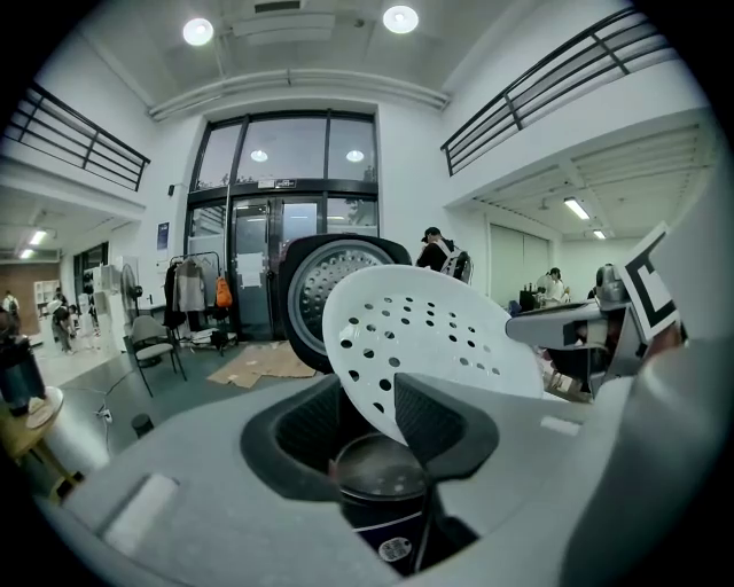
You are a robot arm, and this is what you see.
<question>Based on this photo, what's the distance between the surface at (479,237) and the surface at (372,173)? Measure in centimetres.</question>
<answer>Approx. 240cm.</answer>
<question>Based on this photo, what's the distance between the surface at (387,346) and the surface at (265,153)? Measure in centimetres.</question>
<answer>Approx. 374cm.</answer>
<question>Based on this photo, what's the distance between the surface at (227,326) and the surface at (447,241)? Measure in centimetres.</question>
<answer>Approx. 343cm.</answer>
